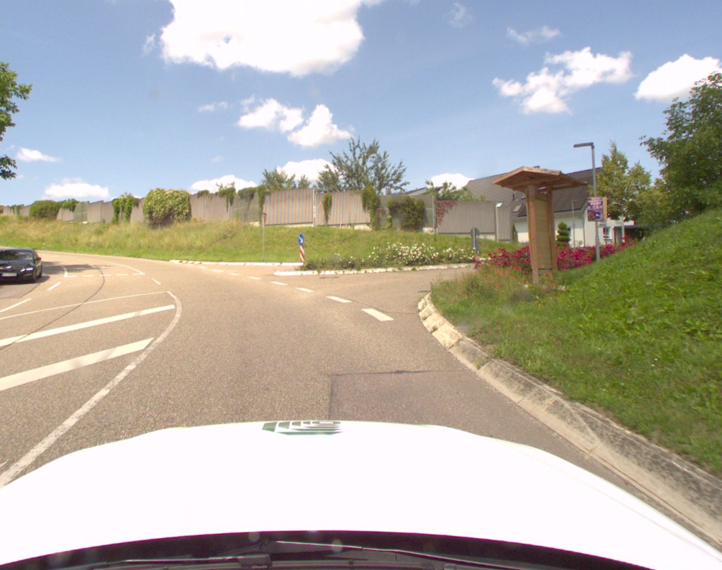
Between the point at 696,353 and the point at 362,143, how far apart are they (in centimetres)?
4084

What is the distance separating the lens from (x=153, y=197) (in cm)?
5108

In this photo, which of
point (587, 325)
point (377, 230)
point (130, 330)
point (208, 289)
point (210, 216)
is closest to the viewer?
point (587, 325)

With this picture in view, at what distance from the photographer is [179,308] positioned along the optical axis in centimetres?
1100

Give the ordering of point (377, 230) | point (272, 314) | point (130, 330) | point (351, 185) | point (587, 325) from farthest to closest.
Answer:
point (351, 185)
point (377, 230)
point (272, 314)
point (130, 330)
point (587, 325)

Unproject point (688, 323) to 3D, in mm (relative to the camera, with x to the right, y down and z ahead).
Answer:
(3493, 373, 5870)

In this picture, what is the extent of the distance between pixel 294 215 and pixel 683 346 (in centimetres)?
3668

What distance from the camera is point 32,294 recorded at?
14.5m

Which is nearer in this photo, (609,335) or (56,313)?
(609,335)

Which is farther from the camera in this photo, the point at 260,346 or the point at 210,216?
the point at 210,216

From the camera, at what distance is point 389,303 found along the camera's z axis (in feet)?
36.9

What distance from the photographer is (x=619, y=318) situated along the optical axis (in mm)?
6568

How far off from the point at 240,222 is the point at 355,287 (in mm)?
29131

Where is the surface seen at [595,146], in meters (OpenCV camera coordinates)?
(8.24, -5.02, 18.32)

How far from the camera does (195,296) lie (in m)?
13.8

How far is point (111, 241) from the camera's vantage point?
5476 cm

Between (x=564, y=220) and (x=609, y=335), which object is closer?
(x=609, y=335)

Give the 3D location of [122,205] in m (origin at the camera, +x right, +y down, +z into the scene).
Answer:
(-33.45, -10.74, 62.05)

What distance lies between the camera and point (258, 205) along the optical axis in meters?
41.6

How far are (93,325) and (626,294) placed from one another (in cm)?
909

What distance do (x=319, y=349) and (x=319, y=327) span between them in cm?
158

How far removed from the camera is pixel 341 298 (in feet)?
41.2

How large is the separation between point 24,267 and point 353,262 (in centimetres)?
1430
